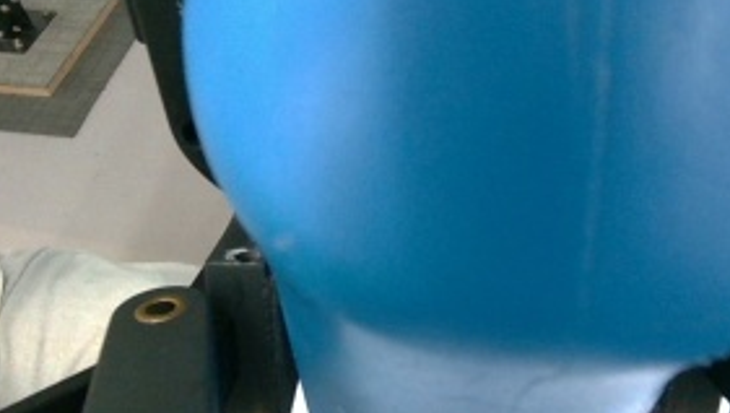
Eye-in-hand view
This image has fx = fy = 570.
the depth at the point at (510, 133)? Around 4.1 centimetres.
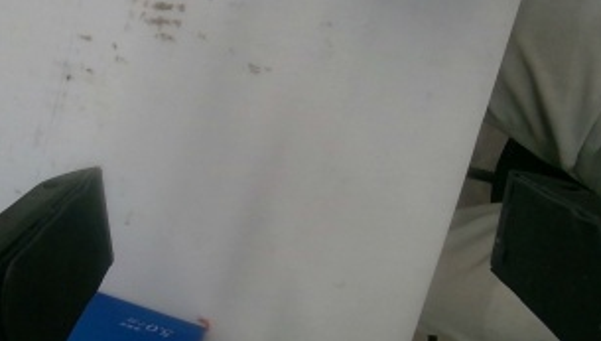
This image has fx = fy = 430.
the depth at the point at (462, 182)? Around 31.1 centimetres.
